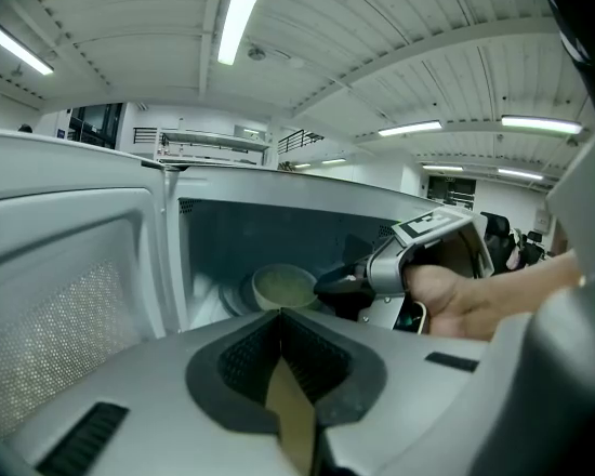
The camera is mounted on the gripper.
| the surface at (150,114) camera depth (meters) | 2.7 |
| camera depth of the surface at (326,263) (meters) | 0.4 |
| which nearer the surface at (262,113) vs the surface at (162,145) | surface at (162,145) |
| the surface at (200,89) distance from viewpoint (meters) | 1.9 |
